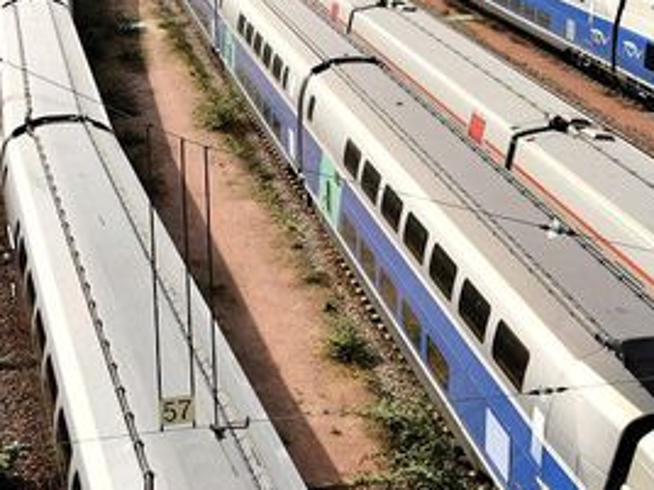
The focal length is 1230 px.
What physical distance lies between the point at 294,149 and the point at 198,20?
62.4 feet

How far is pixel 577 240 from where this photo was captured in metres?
18.9

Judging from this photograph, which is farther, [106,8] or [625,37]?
[106,8]

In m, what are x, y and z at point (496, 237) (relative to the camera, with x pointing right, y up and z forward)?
(2.61, 0.12, 19.11)

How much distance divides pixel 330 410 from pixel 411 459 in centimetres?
243

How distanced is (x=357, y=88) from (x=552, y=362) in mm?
12472

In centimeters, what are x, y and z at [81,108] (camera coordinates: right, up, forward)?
(-548, 305, 2728)

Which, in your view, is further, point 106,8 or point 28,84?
point 106,8

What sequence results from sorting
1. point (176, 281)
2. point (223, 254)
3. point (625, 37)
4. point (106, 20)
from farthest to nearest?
point (106, 20) → point (625, 37) → point (223, 254) → point (176, 281)

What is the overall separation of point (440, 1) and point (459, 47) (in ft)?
81.6

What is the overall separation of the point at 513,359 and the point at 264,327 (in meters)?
8.70

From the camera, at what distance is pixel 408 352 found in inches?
870

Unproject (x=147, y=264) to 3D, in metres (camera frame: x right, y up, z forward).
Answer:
(-2.83, -0.30, 19.43)

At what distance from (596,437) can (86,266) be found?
833 cm

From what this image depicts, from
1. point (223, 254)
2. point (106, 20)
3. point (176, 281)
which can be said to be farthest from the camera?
point (106, 20)

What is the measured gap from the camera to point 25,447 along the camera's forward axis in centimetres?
2027

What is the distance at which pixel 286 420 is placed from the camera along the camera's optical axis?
2155cm

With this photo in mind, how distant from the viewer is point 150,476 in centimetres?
1385

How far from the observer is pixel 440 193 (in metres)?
21.2

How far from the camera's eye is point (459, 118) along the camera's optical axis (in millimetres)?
28604

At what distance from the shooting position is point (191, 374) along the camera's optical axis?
16203mm

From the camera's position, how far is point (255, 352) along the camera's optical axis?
23937 mm

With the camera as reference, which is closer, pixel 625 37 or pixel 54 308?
pixel 54 308
